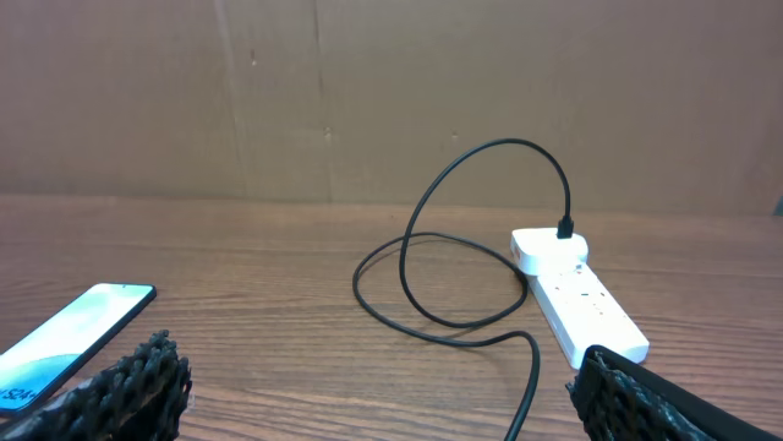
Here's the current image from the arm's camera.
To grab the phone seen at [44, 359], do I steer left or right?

left

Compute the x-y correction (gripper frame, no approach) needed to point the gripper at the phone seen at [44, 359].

295 millimetres left, 178 millimetres down

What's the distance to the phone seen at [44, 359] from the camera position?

337 millimetres

